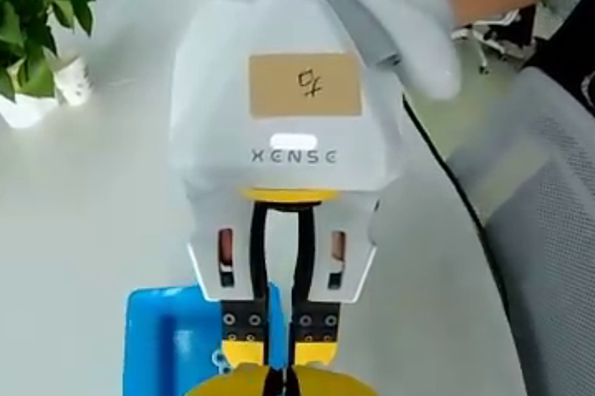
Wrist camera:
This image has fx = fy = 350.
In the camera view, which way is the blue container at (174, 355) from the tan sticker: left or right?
Left

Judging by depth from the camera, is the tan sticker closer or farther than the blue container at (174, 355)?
Closer

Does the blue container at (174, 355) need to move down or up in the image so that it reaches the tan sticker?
Up

